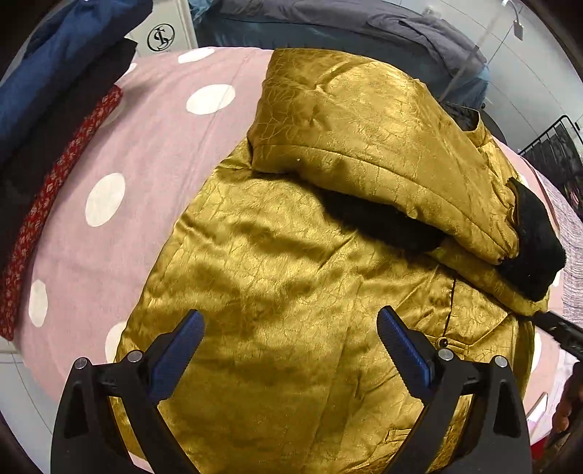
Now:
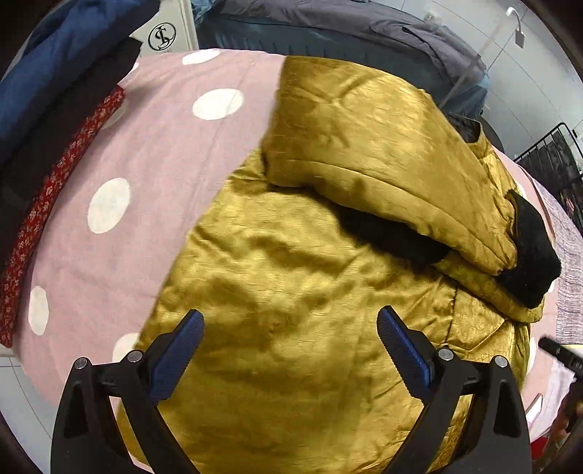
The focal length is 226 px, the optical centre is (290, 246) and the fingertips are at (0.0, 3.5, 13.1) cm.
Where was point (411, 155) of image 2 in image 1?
[397, 136]
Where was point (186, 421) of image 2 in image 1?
[171, 411]
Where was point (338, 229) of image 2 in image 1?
[322, 214]
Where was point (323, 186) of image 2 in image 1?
[305, 169]
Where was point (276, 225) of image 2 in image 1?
[259, 211]
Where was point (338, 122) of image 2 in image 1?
[321, 106]
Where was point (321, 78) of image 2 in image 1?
[307, 67]
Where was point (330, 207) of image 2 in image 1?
[314, 191]
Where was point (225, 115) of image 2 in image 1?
[217, 109]
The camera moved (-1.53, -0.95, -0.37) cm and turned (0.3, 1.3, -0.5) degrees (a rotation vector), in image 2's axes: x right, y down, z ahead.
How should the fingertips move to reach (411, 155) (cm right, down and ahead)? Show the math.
In image 1: (397, 136)
Lens distortion: too large to triangulate
Depth by eye ≈ 14.8 cm
Right of the camera ≈ 9.5 cm
Down from the camera ≈ -7.1 cm
Offset = (right, down, depth) − fingertips = (9.5, -7.1, 14.8) − (0.0, 3.5, 13.1) = (9.5, -10.6, 1.7) cm
Is that point where the fingertips would close? no
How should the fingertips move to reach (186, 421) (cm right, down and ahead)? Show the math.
In image 1: (171, 411)
Lens distortion: too large to triangulate
Depth by eye ≈ 12.7 cm
Right of the camera ≈ -8.4 cm
Down from the camera ≈ 14.2 cm
Offset = (right, down, depth) − fingertips = (-8.4, 14.2, 12.7) − (0.0, 3.5, 13.1) = (-8.4, 10.7, -0.4) cm
Is that point where the fingertips would close? no
